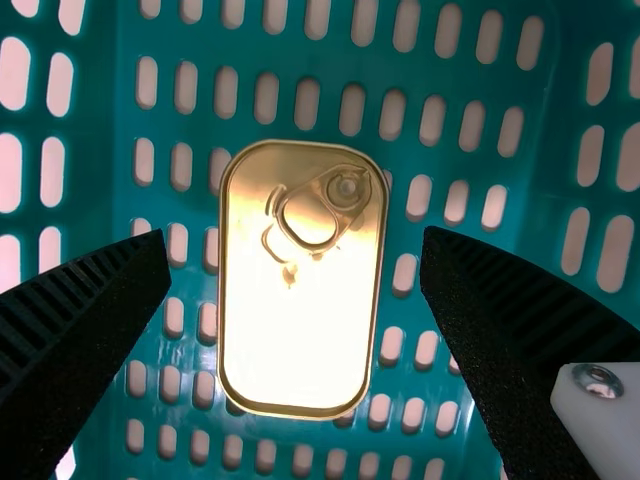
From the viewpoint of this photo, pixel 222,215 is 0.135m away.
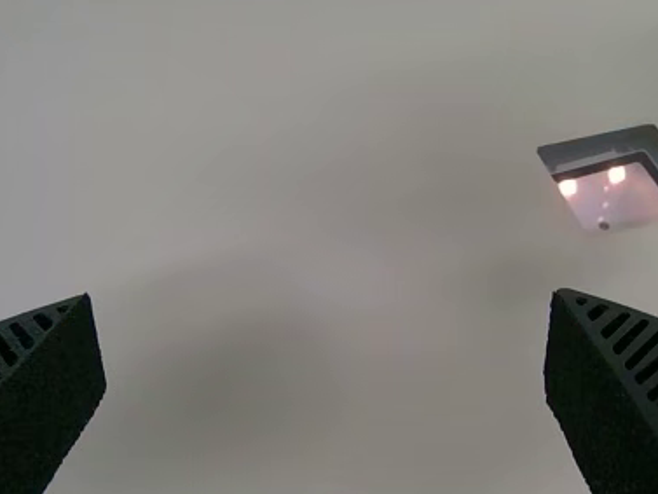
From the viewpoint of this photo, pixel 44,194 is 0.276m away.
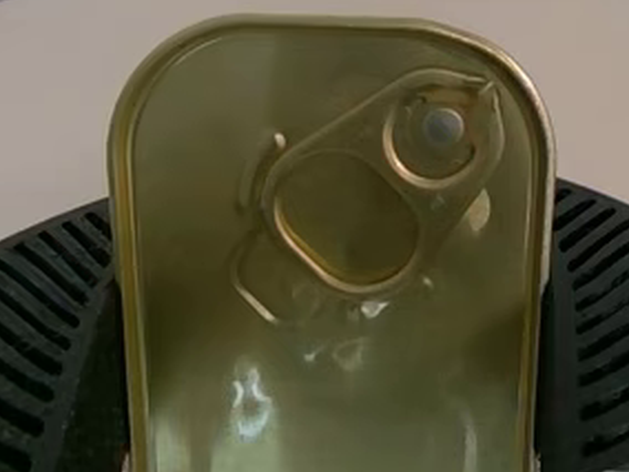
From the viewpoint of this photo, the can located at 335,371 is 0.112m away.
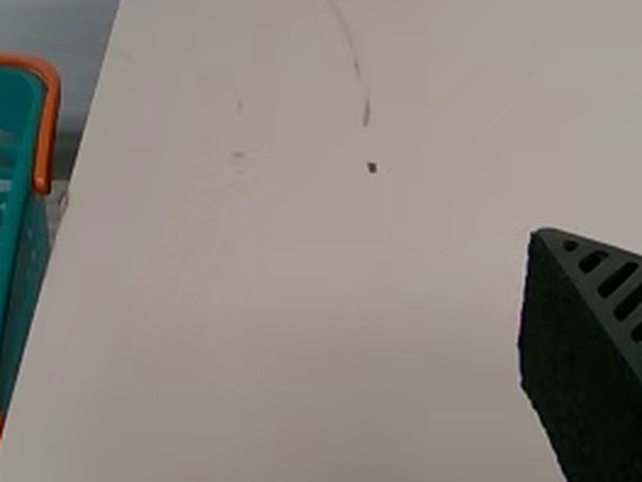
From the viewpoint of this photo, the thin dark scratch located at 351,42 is 0.464m away.
